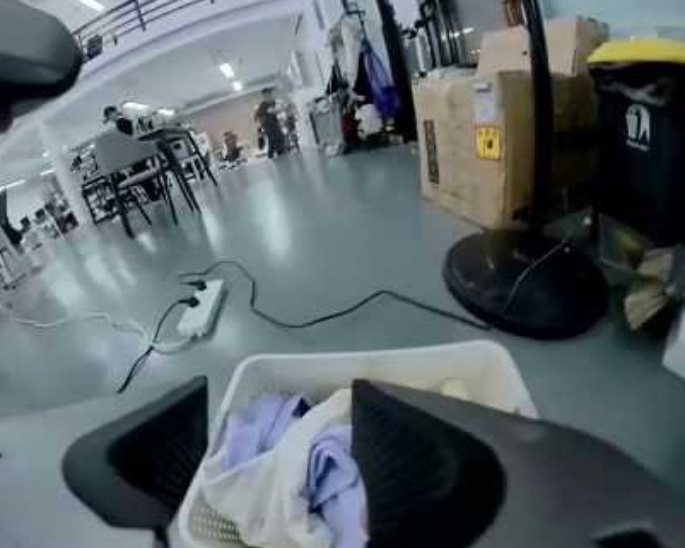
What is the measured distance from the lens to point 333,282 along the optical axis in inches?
29.14

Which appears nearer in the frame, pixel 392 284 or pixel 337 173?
pixel 392 284

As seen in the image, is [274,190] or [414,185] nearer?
[414,185]

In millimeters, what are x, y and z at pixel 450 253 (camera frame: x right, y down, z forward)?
(302, -54, 725)

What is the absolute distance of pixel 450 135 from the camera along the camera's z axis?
0.83 meters

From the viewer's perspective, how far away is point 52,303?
34.55 inches

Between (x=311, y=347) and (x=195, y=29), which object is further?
(x=195, y=29)

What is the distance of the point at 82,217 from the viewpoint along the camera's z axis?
3.76 meters

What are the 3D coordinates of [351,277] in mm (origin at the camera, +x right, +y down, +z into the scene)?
(25, 10, 747)

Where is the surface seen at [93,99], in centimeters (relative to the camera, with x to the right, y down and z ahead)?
(-495.2, -365.1, 303.3)

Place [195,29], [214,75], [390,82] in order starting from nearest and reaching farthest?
[390,82] → [195,29] → [214,75]

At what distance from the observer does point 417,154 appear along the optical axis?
211.2cm

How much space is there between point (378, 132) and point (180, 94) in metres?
5.05

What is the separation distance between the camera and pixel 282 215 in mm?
1316

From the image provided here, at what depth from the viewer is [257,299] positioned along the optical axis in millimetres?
717

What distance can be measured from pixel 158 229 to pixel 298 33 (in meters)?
5.29

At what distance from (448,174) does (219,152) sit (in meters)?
5.83

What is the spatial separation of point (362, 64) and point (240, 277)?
2.65m

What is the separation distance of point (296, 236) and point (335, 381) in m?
0.78

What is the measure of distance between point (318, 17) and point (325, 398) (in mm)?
4738

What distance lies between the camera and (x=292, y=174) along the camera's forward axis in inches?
91.40

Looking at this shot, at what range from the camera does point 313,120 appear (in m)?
4.03

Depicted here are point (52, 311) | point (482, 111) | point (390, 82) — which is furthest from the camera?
point (390, 82)
